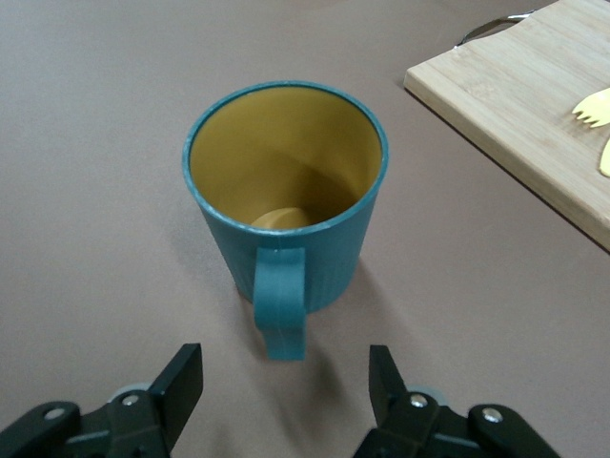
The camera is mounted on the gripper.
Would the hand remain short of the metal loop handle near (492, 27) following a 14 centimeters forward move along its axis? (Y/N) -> Y.
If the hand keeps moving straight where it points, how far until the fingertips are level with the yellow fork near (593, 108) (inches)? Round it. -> 5 inches.
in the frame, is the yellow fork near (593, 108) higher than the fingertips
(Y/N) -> Y.
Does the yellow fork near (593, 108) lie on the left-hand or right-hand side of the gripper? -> Right.
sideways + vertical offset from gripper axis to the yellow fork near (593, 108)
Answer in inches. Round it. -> 9 inches right, 6 inches up.
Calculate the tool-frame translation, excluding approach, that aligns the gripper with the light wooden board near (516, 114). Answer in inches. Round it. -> 7 inches right, 6 inches up.
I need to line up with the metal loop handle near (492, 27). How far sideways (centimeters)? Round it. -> 19 centimeters right.
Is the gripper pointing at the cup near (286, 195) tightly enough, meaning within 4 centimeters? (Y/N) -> N.
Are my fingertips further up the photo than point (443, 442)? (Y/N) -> Y.
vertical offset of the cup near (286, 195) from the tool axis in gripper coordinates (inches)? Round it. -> 3 inches up.
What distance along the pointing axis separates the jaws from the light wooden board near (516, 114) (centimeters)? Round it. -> 13 centimeters.
